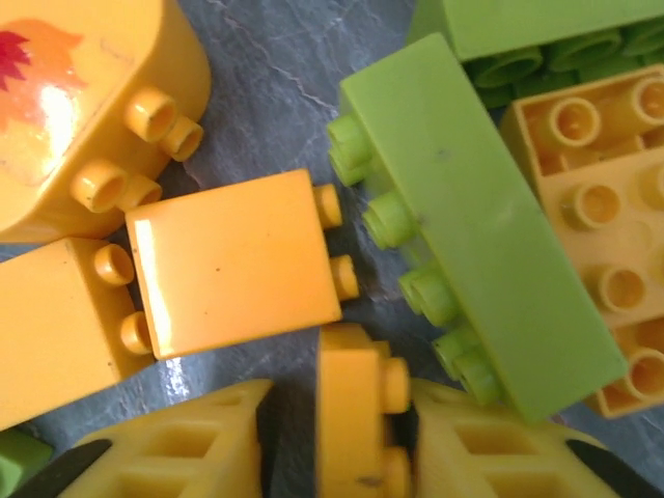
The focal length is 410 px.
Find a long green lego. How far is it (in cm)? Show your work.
Position in the image: (526, 342)
Opposite edges: (369, 66), (560, 409)
Apparent size = √((560 − 369)² + (409 − 66)²) = 393 px
Real size ≈ 6.4 cm
Distance = focal length × real size ÷ apparent size = 410 × 6.4 ÷ 393 = 6.7 cm
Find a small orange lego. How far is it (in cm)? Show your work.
Position in the image: (261, 277)
Opposite edges: (140, 285), (324, 243)
Apparent size = √((324 − 140)² + (285 − 243)²) = 189 px
Real size ≈ 3.8 cm
Distance = focal length × real size ÷ apparent size = 410 × 3.8 ÷ 189 = 8.2 cm
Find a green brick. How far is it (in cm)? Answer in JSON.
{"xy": [24, 455], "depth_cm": 8.8}
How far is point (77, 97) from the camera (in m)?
0.066
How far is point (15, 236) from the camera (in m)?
0.071
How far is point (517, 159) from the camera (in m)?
0.083
